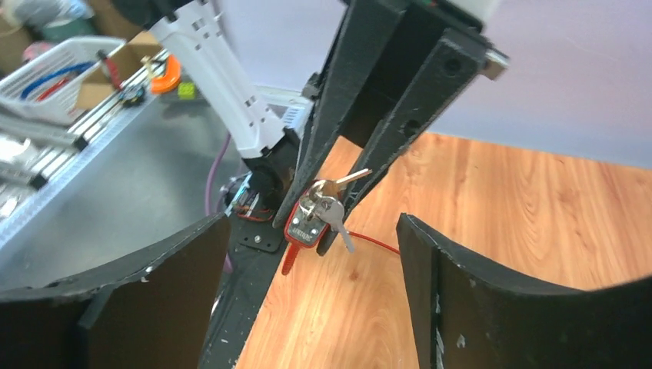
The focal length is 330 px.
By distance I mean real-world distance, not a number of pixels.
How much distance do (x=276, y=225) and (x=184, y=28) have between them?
296 mm

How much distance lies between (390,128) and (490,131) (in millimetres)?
626

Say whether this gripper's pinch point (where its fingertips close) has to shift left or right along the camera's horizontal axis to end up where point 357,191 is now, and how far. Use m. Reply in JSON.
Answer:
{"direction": "right", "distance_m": 0.024}

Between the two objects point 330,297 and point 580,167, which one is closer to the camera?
point 330,297

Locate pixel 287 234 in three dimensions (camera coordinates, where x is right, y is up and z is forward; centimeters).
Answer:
(-1.7, -2.5, 16.2)

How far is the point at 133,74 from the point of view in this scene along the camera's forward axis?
85.9cm

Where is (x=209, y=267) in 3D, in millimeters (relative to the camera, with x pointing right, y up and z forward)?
(-43, -32, 125)

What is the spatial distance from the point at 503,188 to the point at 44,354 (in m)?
0.641

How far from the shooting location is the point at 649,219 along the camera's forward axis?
52.7cm

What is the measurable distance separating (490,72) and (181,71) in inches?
30.00

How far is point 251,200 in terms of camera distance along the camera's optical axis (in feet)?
1.923

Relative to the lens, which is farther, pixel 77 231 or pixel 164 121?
pixel 164 121

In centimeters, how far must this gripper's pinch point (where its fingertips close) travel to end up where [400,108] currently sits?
6.8

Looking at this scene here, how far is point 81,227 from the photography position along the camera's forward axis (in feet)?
1.877

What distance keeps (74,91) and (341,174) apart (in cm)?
81.3

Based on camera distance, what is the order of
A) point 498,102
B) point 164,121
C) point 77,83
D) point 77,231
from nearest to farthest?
point 77,231 < point 498,102 < point 164,121 < point 77,83

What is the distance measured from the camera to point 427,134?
679mm

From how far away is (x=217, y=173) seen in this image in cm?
63.6

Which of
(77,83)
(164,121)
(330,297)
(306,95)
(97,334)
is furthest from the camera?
(77,83)

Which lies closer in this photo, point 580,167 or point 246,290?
point 246,290

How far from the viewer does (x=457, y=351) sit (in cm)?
8.0

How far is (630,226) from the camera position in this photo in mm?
521

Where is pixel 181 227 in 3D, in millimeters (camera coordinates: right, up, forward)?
(-241, -77, 560)

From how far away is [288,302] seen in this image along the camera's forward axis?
47.2 centimetres

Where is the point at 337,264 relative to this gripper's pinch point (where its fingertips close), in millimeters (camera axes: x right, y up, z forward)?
(29, -108, 356)

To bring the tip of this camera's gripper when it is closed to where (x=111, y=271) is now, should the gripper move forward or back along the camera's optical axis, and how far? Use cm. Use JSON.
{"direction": "back", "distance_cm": 6.5}

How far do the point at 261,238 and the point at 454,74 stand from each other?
1.457 feet
